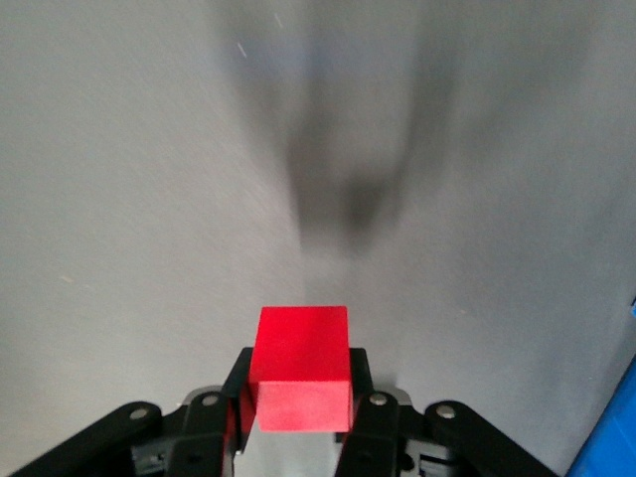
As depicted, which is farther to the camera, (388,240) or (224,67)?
(388,240)

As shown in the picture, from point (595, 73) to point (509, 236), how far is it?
8.1 cm

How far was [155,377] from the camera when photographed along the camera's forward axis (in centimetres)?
26.9

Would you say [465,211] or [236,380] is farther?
[465,211]

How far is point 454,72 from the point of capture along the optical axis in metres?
0.156

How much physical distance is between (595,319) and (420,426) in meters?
0.185

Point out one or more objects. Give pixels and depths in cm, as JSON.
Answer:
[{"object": "blue bin", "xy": [611, 437], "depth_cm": 28.0}]

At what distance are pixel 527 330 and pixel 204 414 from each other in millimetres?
207

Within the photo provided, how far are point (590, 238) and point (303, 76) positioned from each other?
0.169 metres

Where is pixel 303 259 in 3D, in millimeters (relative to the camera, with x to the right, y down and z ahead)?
(-9, 11, 211)

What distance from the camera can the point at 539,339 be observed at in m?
0.243

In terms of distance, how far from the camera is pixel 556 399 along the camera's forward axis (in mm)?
279

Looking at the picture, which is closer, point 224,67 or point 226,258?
point 224,67

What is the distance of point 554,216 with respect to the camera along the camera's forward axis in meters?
0.193

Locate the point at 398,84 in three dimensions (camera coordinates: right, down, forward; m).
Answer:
(0.033, -0.064, 0.159)

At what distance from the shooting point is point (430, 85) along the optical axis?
15.9cm

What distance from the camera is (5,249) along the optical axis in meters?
0.210

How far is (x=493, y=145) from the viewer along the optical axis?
0.567ft
